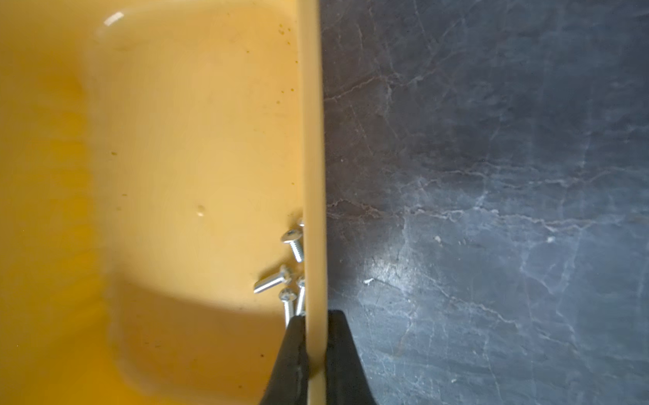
<question>Give me the range from the camera to pixel (491,53). [centimetres]</question>
<answer>10.7 cm.</answer>
<question>Estimate the distance from the camera to the grey bench at (512,165). [centimetres]</question>
<answer>11.8 cm.</answer>
<question>Is pixel (550,174) or the screws at (285,280) the nearer one?</question>
<answer>Pixel (550,174).</answer>
<question>Compute the depth of pixel (568,323) in camera coordinates. [centimetres]</question>
<answer>13.1 cm.</answer>
<question>Give me the direct distance from the screws at (285,280) to the grey bench at (512,165). [centimetres]</question>
<answer>13.1 cm.</answer>
<question>nearer the camera? pixel (139,62) or pixel (427,113)</question>
<answer>Pixel (427,113).</answer>
<question>Along the viewing direction, how far away is pixel (432,80) in centimetres?</question>
<answer>11.7 cm.</answer>
<question>What's the distance to pixel (279,398) from the camera position in centimetres?</question>
<answer>6.3 cm.</answer>
